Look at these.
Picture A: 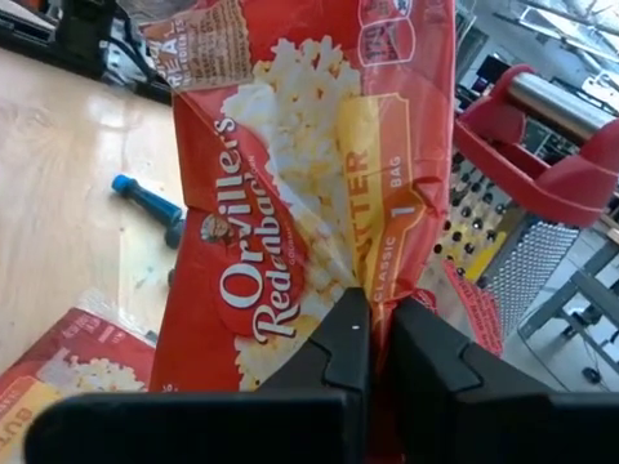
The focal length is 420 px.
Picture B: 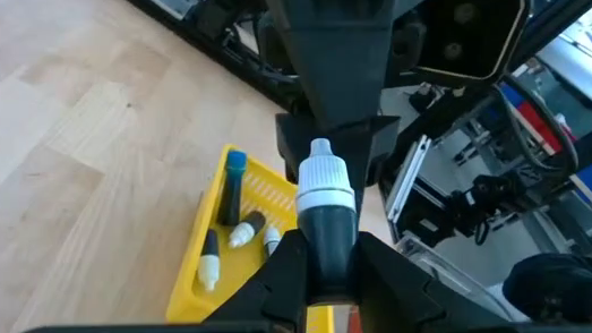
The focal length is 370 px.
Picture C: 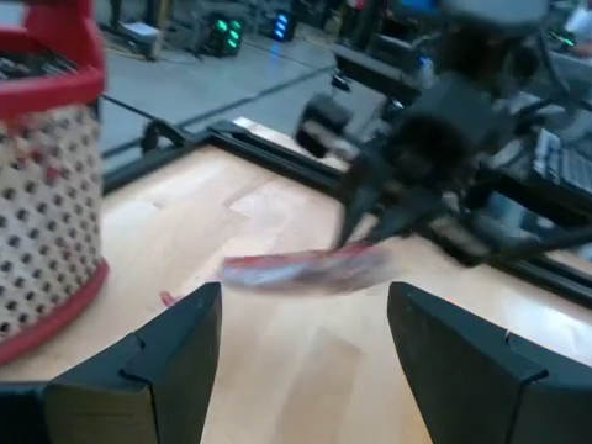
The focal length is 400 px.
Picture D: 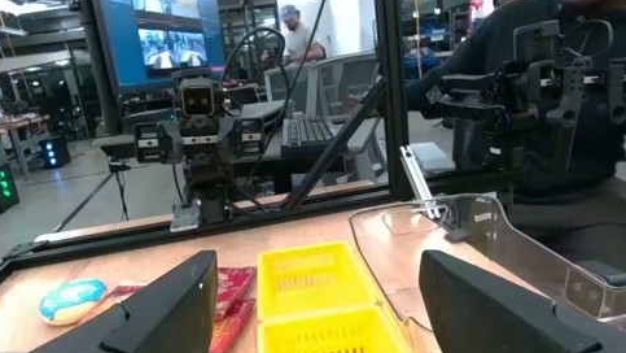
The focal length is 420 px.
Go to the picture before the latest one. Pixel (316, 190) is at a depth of 65.5 cm.
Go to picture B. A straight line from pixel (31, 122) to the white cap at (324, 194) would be 26.6 cm long.
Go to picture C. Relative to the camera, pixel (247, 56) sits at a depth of 510.8 cm.
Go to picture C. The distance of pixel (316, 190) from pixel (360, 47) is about 62.1 cm.
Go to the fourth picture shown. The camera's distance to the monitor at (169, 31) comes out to 131.1 cm.
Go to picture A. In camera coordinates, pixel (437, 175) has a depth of 10.0 cm.
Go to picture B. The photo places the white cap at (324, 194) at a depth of 10.4 cm.
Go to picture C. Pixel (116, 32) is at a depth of 413.2 cm.
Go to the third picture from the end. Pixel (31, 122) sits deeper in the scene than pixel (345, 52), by 15.1 cm.
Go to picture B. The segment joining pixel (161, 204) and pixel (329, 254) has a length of 23.6 cm.
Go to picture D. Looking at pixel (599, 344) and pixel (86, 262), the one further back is pixel (86, 262).
